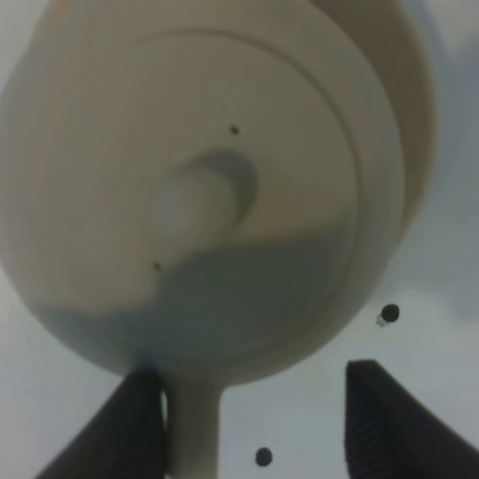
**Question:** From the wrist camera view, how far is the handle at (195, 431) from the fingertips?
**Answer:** 1.2 centimetres.

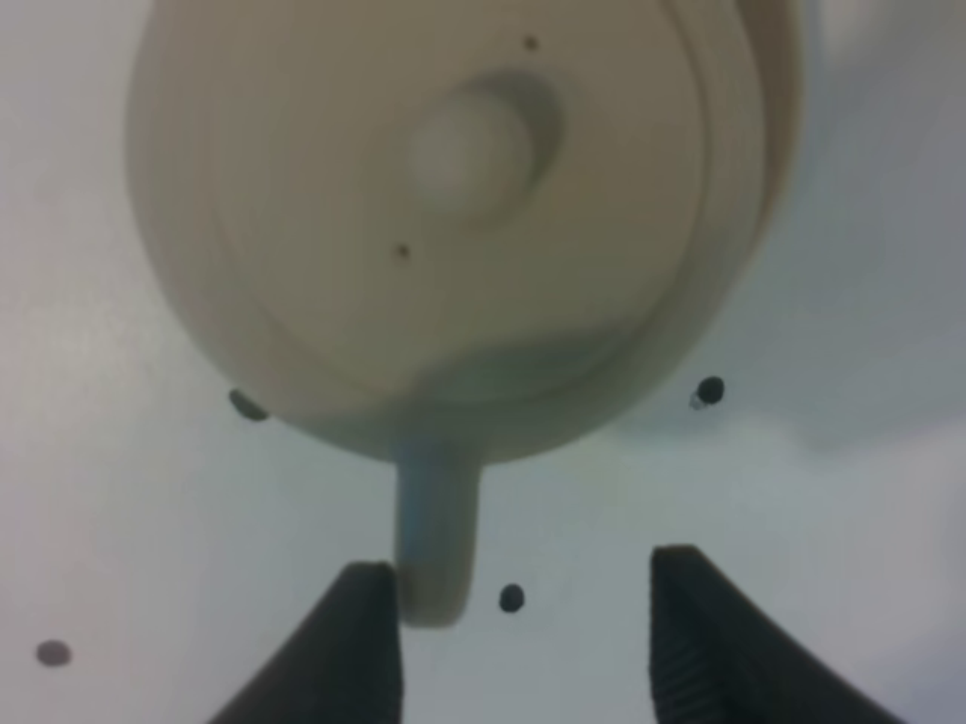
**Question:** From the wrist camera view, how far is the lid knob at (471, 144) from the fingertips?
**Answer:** 8.0 centimetres.

